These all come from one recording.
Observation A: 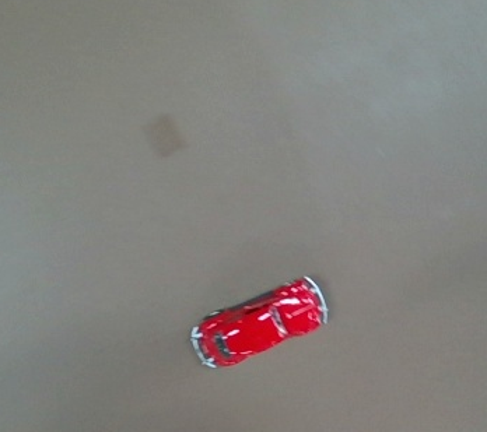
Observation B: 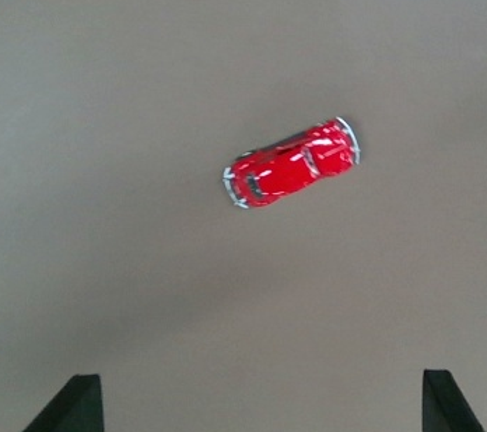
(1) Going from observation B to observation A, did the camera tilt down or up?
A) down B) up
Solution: B
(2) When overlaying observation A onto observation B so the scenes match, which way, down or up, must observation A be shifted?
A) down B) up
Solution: B
